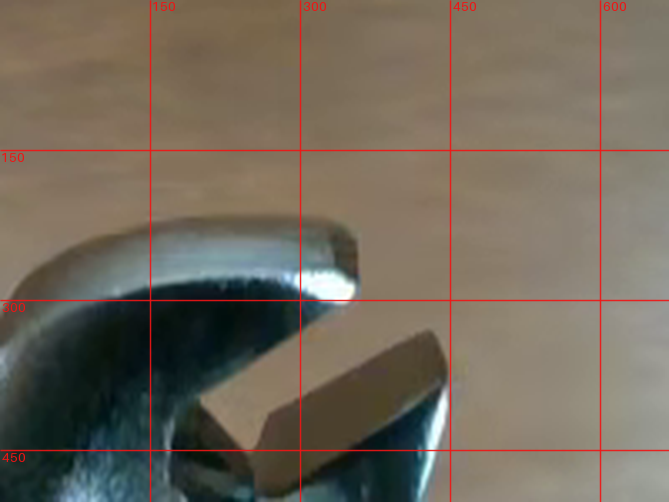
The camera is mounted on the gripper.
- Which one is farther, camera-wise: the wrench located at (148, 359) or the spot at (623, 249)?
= spot at (623, 249)
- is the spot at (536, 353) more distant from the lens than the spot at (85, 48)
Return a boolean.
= true
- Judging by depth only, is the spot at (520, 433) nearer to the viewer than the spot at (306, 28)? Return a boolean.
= false
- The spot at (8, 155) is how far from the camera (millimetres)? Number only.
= 204
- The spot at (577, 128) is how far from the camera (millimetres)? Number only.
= 211
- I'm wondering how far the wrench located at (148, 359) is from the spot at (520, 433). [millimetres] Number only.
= 162
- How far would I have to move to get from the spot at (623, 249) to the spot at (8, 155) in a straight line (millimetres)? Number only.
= 122
